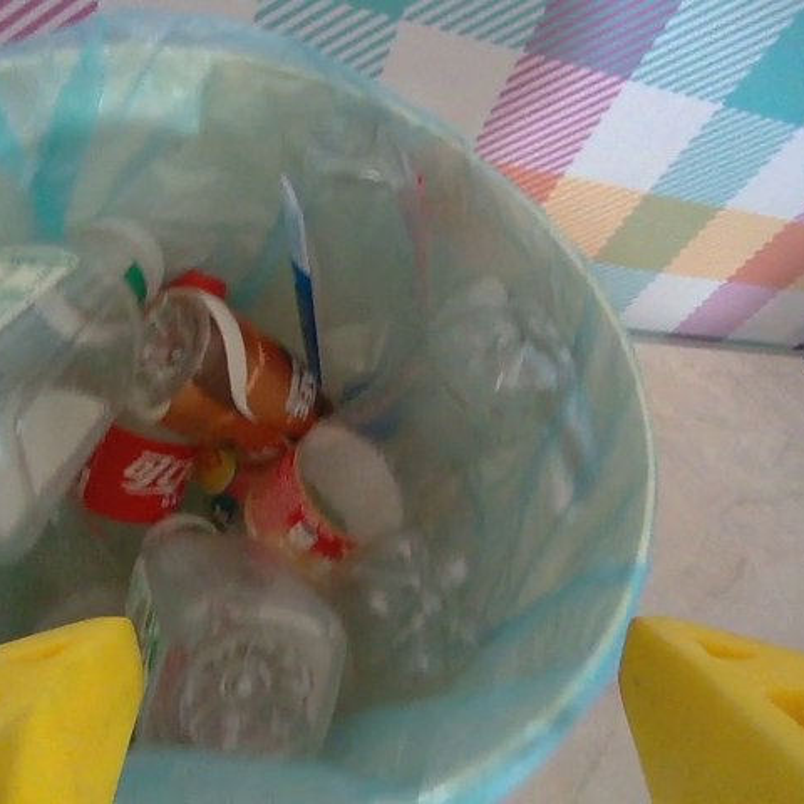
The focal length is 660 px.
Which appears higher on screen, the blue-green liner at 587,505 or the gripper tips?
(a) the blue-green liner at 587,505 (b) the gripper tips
a
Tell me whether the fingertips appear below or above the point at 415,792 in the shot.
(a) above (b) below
a
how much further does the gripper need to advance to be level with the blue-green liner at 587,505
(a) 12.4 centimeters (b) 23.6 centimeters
a
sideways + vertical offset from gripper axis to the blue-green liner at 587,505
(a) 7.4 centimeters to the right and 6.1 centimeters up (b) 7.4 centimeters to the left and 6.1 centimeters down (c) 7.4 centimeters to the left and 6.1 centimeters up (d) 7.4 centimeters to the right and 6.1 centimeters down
d
